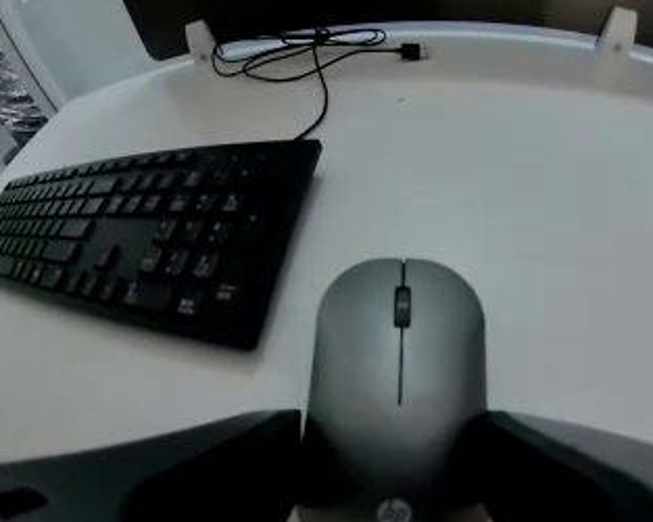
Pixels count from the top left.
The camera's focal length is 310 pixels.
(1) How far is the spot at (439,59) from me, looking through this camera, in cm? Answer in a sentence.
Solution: The z-distance from the camera to the spot at (439,59) is 27.5 centimeters.
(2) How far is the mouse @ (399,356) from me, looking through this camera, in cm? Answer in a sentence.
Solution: The z-distance from the camera to the mouse @ (399,356) is 9.4 centimeters.
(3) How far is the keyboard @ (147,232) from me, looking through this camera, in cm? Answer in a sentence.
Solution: The z-distance from the camera to the keyboard @ (147,232) is 18.3 centimeters.
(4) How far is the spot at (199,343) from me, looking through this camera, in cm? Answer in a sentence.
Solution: The z-distance from the camera to the spot at (199,343) is 15.0 centimeters.
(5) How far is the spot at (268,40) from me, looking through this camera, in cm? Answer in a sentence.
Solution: The z-distance from the camera to the spot at (268,40) is 37.7 centimeters.
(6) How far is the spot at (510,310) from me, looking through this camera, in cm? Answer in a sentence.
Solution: The z-distance from the camera to the spot at (510,310) is 12.4 centimeters.
